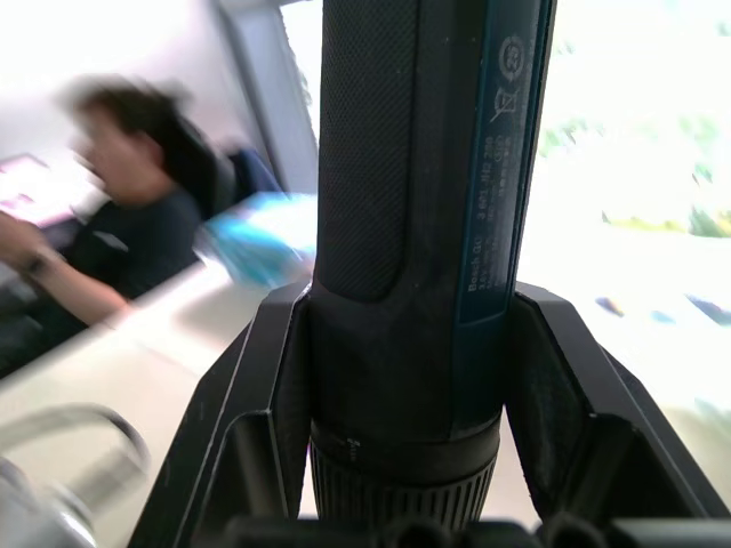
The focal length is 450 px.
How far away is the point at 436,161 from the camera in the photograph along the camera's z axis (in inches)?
2.46

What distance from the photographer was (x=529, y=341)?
7.3 cm

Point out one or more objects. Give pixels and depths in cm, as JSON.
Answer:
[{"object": "electric screwdriver", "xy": [423, 228], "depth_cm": 6.5}]

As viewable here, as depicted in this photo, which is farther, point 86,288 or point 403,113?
point 86,288

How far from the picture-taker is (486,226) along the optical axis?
0.07 metres

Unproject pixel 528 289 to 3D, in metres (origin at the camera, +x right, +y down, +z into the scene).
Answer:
(0.030, 0.003, 0.081)

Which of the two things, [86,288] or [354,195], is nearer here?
[354,195]

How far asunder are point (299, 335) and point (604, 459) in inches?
1.93

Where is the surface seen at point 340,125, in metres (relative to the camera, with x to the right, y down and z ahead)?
(-0.004, -0.022, 0.067)

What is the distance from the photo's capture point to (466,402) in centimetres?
7.4

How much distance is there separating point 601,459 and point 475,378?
0.83 inches

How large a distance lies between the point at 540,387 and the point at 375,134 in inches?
1.82

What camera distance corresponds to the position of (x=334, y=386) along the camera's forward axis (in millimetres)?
78

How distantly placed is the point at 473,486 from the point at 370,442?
0.02 metres

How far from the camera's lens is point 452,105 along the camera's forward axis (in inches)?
2.36

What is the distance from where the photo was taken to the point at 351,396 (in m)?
0.08

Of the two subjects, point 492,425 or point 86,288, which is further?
point 86,288

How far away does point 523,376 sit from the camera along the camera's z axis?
0.07 m
